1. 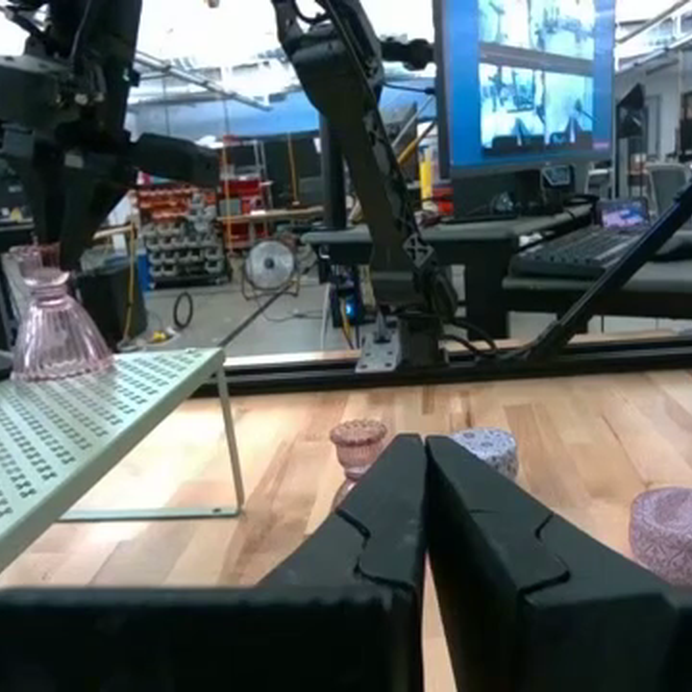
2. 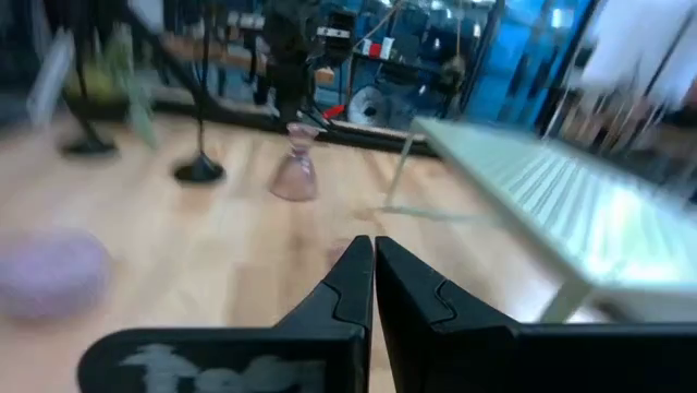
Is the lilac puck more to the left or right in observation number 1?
right

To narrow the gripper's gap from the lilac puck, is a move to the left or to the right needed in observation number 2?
left

